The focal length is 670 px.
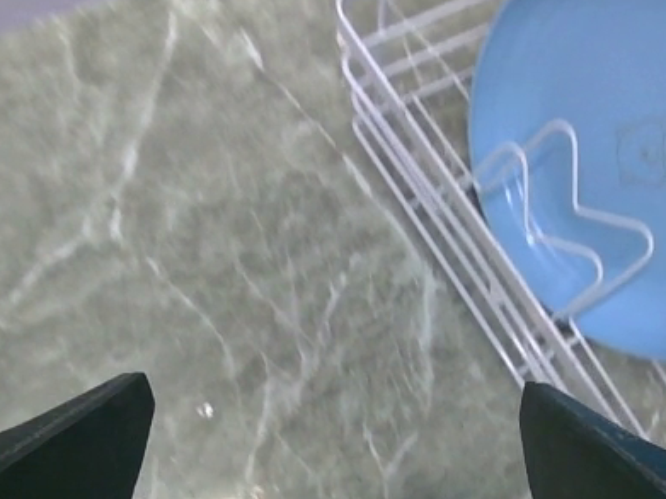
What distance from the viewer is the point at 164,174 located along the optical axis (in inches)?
15.84

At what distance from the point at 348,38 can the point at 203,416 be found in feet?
0.658

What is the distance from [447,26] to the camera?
462 millimetres

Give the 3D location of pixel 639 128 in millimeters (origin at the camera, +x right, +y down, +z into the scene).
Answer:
(146, -57, 317)

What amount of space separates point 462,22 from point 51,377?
342 millimetres

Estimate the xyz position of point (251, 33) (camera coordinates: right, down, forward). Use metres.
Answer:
(-0.052, -0.138, 0.447)

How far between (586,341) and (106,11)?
36.3 cm

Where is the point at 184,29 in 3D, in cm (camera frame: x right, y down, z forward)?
(-9.4, -13.9, 44.5)

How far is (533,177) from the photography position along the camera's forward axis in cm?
36.3

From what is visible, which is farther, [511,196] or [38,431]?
[511,196]

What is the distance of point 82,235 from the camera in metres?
0.384

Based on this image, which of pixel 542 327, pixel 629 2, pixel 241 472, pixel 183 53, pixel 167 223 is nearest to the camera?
pixel 542 327

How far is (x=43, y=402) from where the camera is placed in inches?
13.58

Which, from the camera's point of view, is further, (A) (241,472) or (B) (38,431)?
(A) (241,472)

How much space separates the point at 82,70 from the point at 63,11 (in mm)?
47

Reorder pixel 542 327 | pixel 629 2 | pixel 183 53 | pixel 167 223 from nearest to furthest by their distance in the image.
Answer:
pixel 542 327, pixel 629 2, pixel 167 223, pixel 183 53

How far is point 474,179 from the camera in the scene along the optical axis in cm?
38.4

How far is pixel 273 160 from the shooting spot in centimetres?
41.1

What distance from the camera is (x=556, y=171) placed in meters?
0.352

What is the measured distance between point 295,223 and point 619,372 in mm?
206

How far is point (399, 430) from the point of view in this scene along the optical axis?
13.79 inches

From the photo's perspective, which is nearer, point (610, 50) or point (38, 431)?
point (38, 431)

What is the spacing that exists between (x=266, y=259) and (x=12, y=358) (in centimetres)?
14.5
